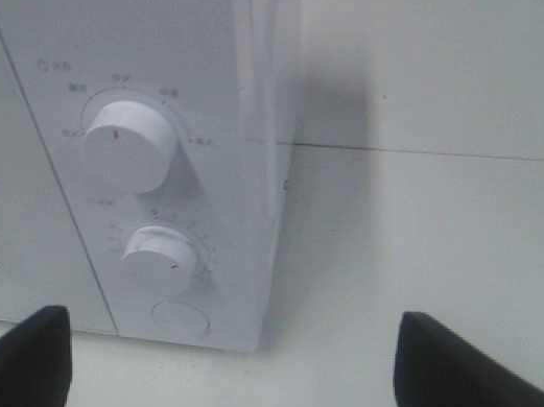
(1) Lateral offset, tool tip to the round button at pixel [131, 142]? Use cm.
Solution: Approximately 4.0 centimeters to the left.
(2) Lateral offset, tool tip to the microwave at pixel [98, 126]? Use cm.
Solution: Approximately 5.2 centimeters to the left.
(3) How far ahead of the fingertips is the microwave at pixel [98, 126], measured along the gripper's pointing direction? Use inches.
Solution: Looks like 4.0 inches.
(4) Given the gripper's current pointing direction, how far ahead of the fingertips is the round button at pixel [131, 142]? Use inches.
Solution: About 4.0 inches.
